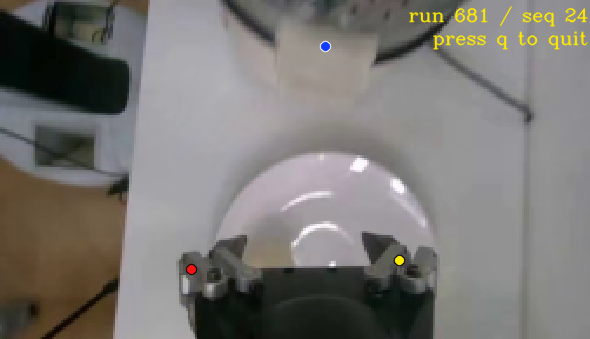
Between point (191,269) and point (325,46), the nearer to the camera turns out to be point (191,269).
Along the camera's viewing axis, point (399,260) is 17.4 centimetres out.
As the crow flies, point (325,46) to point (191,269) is 19.3 centimetres.
